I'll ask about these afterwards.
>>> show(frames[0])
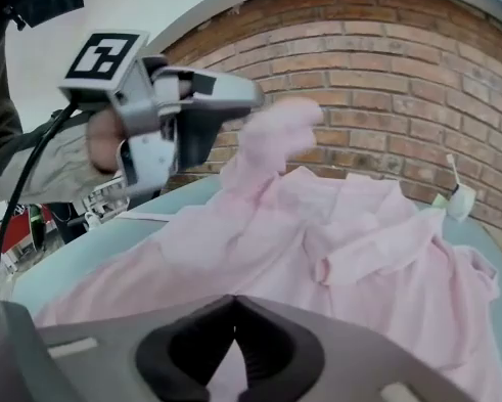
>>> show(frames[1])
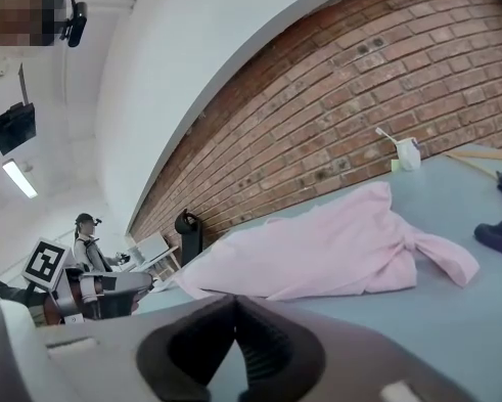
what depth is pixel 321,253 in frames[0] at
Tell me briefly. Close to 17.7 centimeters.
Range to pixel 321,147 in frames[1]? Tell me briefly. That's 59.2 centimeters.
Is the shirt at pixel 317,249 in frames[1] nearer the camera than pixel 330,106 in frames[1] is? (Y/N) Y
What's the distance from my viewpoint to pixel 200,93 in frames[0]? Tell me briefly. About 11.6 centimeters from the camera.
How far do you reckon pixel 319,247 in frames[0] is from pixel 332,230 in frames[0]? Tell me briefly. Roughly 4.4 centimeters.
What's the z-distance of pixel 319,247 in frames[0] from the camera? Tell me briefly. 18.8 centimeters.
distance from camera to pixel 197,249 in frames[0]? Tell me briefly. About 20.2 centimeters.
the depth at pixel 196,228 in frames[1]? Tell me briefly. 94.4 centimeters, roughly.
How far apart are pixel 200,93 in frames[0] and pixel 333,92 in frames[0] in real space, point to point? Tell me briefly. Looks like 46.3 centimeters.
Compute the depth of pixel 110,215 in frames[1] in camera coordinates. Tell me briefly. Pixel 110,215 in frames[1] sits about 291.0 centimeters away.
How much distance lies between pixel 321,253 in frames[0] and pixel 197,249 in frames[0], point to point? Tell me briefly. ~16.6 centimeters
